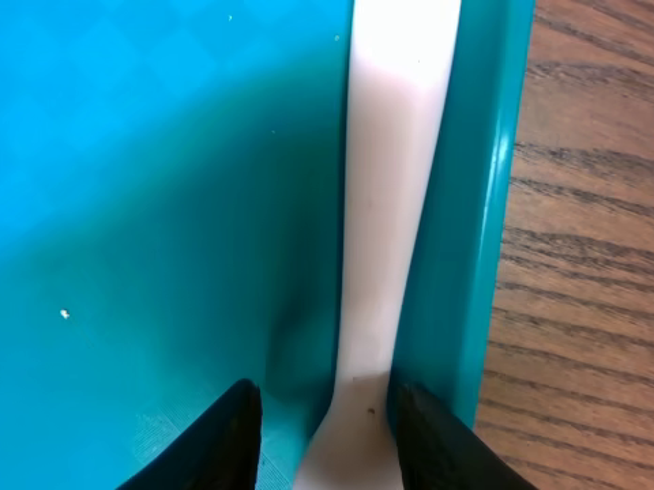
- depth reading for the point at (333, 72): 10 centimetres
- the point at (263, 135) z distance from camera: 10 centimetres
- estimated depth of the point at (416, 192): 10 centimetres
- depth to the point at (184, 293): 10 centimetres
